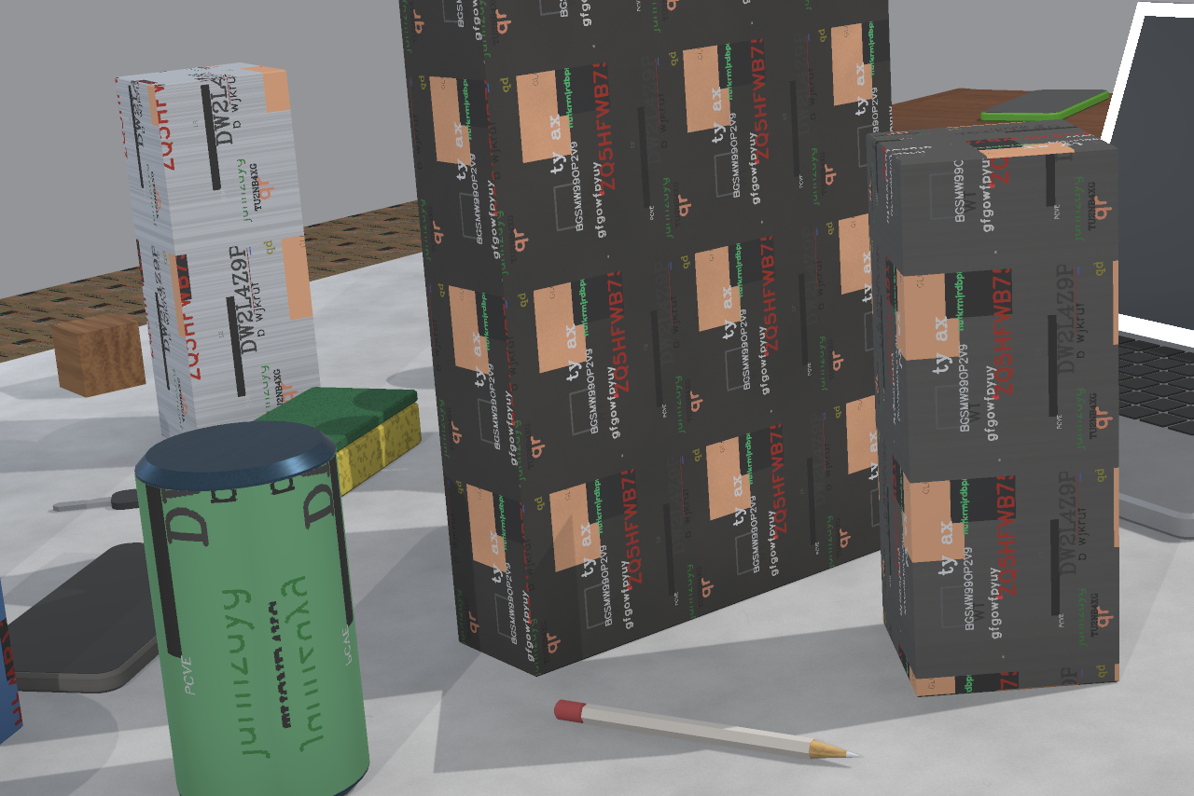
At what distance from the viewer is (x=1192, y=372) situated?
1.084 m

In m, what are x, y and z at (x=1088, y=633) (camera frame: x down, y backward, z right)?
(0.084, -0.734, 0.176)

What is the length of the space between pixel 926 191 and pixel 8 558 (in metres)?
0.496

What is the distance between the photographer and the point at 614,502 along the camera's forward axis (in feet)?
2.593

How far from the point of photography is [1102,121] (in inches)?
69.83

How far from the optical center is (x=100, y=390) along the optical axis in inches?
49.46

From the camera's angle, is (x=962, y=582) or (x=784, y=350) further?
(x=784, y=350)

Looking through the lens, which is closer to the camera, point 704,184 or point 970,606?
point 970,606

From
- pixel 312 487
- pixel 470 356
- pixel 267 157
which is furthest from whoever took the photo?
pixel 267 157

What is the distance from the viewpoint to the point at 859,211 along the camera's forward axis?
2.781 ft

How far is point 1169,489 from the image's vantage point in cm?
90.5

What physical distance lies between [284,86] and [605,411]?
0.380 m

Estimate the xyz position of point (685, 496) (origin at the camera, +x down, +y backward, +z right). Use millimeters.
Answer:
(39, -813, 35)

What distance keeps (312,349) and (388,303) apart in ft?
1.127

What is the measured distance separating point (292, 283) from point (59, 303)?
4937 mm

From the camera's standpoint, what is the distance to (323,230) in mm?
6687

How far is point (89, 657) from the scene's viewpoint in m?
0.811

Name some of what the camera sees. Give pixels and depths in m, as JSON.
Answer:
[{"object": "box", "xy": [218, 241], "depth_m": 1.076}, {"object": "block", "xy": [98, 354], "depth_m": 1.252}]
